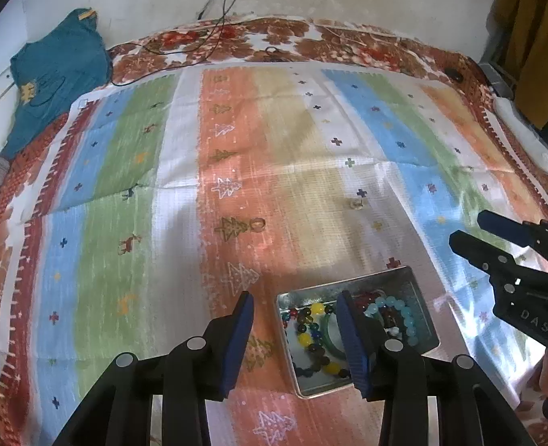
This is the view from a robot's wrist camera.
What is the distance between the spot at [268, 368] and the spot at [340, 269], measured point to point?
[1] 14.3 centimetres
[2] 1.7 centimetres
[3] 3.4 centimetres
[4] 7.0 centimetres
1
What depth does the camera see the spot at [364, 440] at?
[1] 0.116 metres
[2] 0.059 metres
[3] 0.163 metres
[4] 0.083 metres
3
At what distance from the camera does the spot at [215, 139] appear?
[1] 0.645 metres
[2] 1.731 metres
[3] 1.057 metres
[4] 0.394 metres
4
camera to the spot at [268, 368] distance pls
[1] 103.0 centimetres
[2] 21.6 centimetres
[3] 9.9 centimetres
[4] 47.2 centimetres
2
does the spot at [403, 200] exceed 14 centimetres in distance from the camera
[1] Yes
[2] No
1
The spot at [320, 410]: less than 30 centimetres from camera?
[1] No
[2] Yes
2
